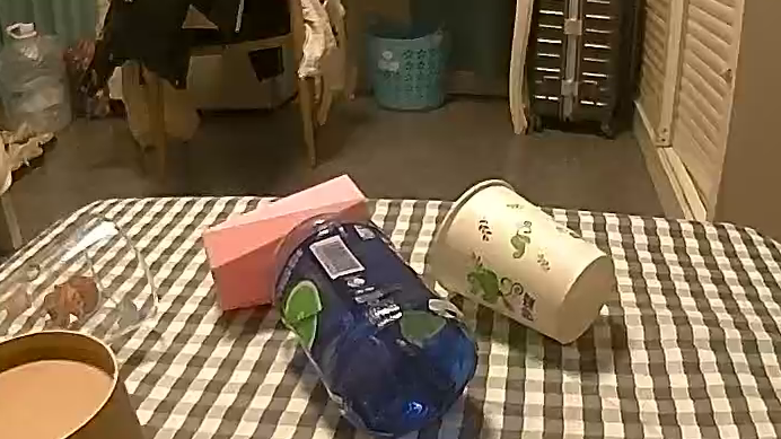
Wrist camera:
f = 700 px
Question: On the screen, to get to the blue bottle, which vertical direction does the white printed paper cup at 498,252 need to take? Answer in JSON.
Answer: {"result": "down"}

Question: The white printed paper cup at 498,252 is fixed. To meet it, should the brown paper cup at 59,424 go farther from the camera or closer to the camera? Reply with one of those two words. Answer in JSON.
Answer: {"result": "farther"}

Question: is the blue bottle narrow enough for a gripper opening of 1 inch? Answer in JSON.
Answer: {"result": false}

Question: does moving the pink block at 240,246 to the brown paper cup at 59,424 mean bringing it closer to the camera or farther from the camera? Answer in JSON.
Answer: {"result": "closer"}

Question: To get the brown paper cup at 59,424 onto the pink block at 240,246, is the required image direction down or up? Answer in JSON.
Answer: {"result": "up"}

Question: For the white printed paper cup at 498,252 to end up at the brown paper cup at 59,424, does it shift right or left? Answer in JSON.
Answer: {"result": "left"}

Question: In the robot's view, is the white printed paper cup at 498,252 narrower than 3 inches? Answer in JSON.
Answer: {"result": true}

Question: Pretend the robot grabs the pink block at 240,246 and brings it to the white printed paper cup at 498,252. Does the gripper carry it left or right in the frame? Answer in JSON.
Answer: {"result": "right"}

